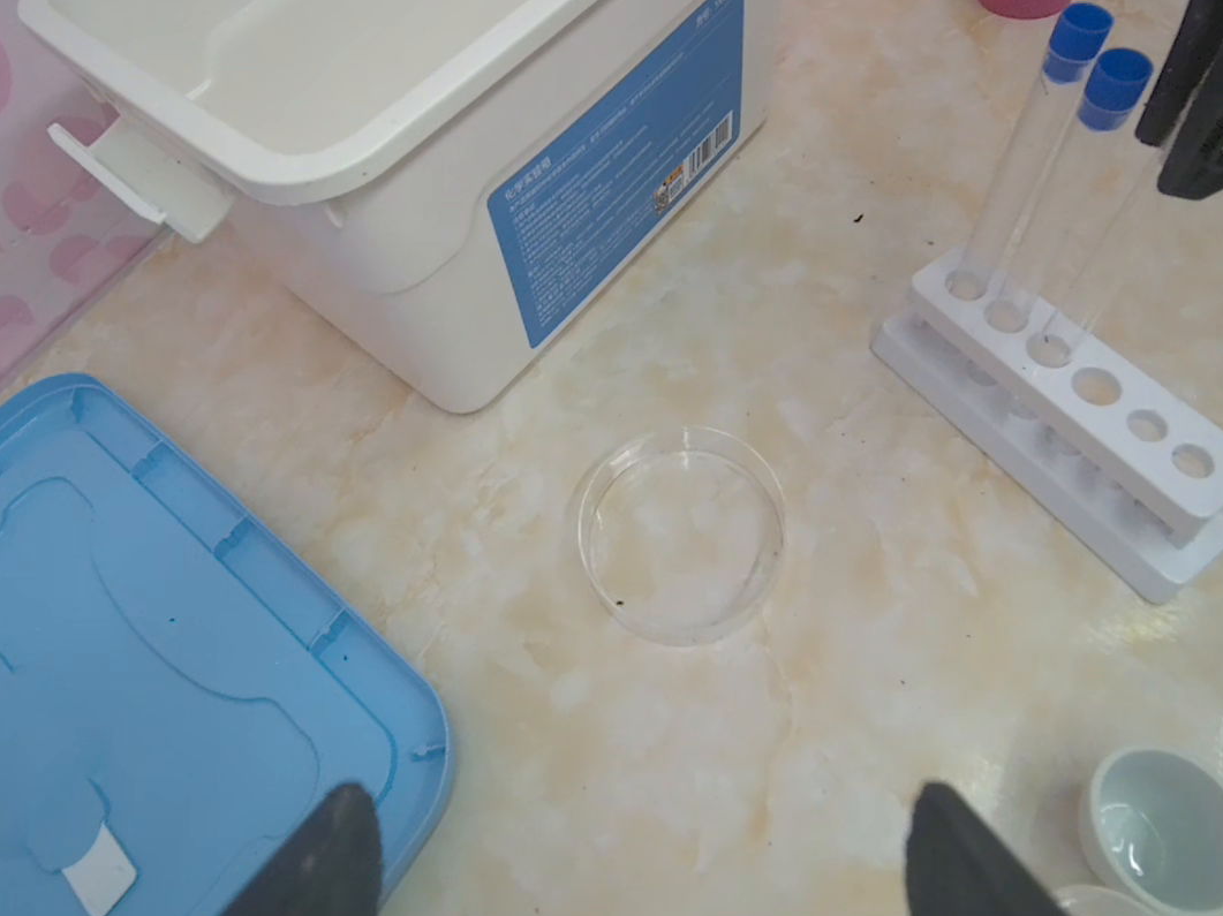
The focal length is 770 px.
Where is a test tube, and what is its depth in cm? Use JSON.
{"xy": [1081, 28], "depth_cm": 24.0}
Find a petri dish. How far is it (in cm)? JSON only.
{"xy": [681, 508], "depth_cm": 35.3}
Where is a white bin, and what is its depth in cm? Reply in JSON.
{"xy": [421, 47], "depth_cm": 48.8}
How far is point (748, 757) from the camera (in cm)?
29.3
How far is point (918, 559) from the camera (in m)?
0.33
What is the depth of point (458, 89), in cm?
25.8
